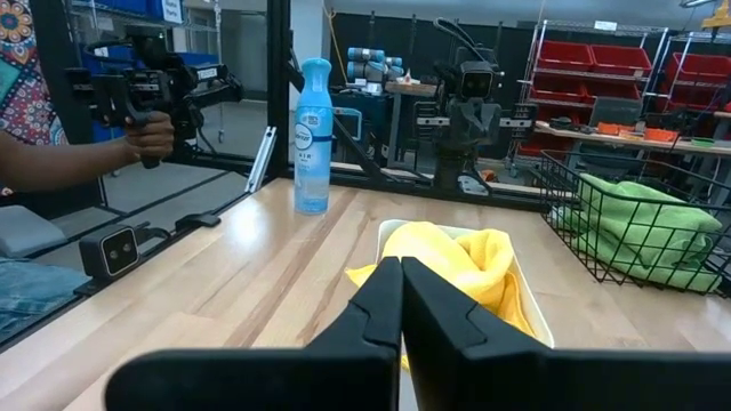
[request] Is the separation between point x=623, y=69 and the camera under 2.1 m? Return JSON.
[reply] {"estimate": false}
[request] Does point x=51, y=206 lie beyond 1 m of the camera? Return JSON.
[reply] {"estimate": true}
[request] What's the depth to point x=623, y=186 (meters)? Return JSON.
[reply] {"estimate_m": 0.58}
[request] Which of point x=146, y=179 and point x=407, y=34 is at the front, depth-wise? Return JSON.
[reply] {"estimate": "point x=146, y=179"}
